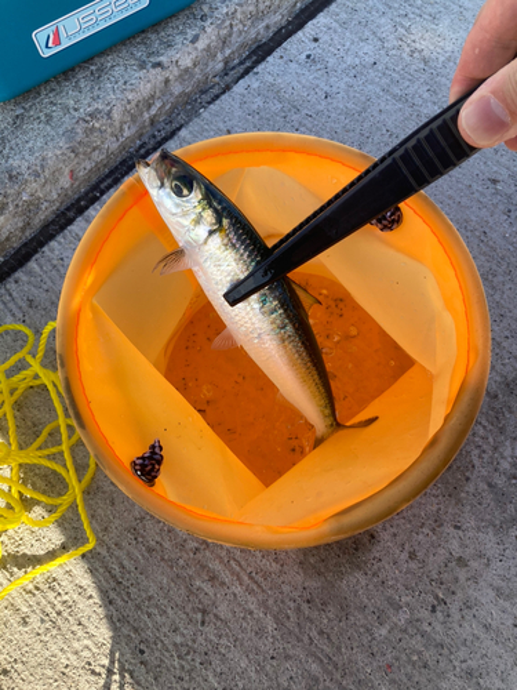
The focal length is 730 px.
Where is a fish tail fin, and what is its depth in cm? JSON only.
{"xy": [345, 428], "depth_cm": 38.9}
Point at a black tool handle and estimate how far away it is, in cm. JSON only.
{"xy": [366, 198], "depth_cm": 30.1}
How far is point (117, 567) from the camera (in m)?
0.420
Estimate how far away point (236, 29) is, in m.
0.516
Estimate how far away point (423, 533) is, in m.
0.421
